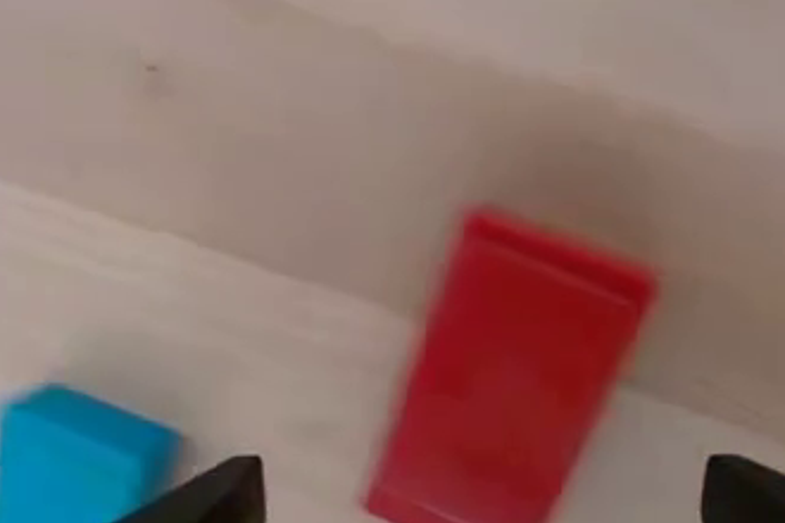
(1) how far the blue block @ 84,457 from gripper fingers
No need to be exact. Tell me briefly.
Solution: The blue block @ 84,457 lies roughly 4 inches from the fingertips.
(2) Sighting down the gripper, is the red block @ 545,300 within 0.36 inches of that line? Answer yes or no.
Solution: No.
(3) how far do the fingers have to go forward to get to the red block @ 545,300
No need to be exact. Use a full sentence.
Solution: Only counting the approach direction, the red block @ 545,300 is forward of the fingertip plane by 1 inch.
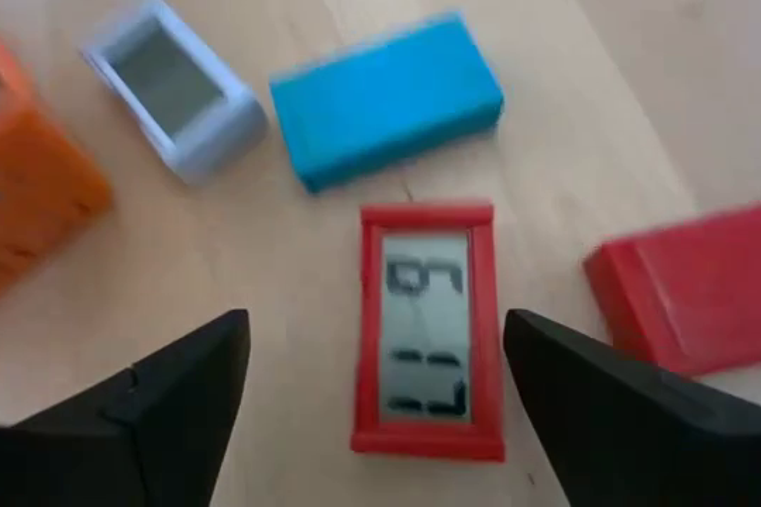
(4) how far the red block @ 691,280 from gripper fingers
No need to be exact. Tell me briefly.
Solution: The red block @ 691,280 lies roughly 3 inches from the fingertips.
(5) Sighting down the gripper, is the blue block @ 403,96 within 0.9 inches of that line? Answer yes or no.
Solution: No.
